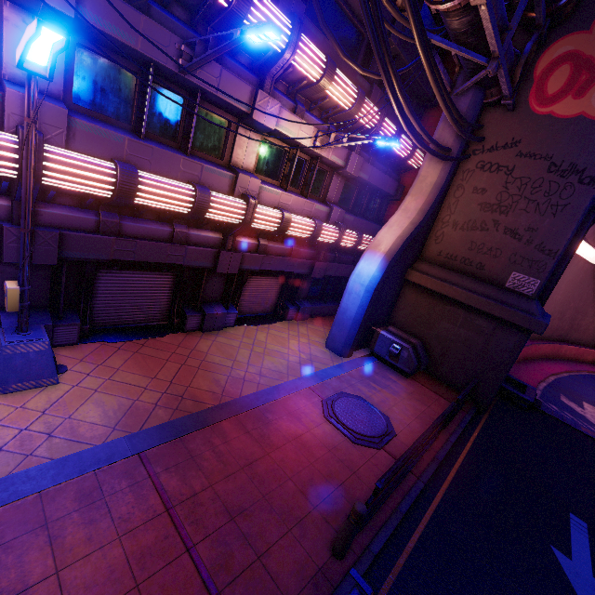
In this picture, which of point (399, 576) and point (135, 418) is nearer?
point (399, 576)

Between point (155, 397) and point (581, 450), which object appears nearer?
point (155, 397)

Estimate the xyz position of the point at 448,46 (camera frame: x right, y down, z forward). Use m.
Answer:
(4.36, -7.23, 8.59)

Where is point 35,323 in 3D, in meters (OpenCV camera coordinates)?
(-6.10, 0.60, 6.93)

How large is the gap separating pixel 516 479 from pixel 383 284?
7.34m

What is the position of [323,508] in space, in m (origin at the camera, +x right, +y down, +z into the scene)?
(0.48, 3.99, 5.64)

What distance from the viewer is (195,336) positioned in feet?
33.1

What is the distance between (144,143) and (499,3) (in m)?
10.0

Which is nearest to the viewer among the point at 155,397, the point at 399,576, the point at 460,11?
the point at 399,576

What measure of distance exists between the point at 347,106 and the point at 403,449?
11106 millimetres

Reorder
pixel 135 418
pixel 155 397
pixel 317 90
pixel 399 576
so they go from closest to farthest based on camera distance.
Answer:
1. pixel 399 576
2. pixel 135 418
3. pixel 155 397
4. pixel 317 90

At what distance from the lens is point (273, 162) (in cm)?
1059

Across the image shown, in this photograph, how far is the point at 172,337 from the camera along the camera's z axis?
9594mm

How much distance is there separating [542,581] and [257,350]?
859 centimetres

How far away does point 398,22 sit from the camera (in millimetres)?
10820

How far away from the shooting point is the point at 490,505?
23.8 feet

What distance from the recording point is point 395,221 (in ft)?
38.5

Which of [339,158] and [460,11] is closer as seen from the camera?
[460,11]

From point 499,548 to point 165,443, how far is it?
724 cm

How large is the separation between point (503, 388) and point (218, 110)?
52.7 ft

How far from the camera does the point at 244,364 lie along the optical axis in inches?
368

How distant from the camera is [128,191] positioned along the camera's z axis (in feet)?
21.8

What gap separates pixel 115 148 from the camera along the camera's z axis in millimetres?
6672
